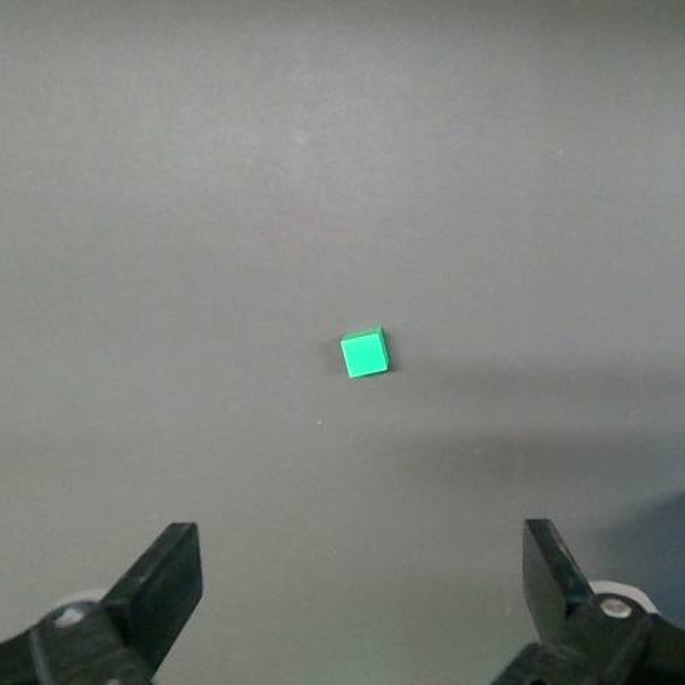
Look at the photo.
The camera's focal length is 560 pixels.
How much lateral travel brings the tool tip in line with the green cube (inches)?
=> Left: 0.9 in
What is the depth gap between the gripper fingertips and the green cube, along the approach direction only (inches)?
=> Around 13.6 in
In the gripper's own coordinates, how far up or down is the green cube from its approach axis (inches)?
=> Up: 1.4 in
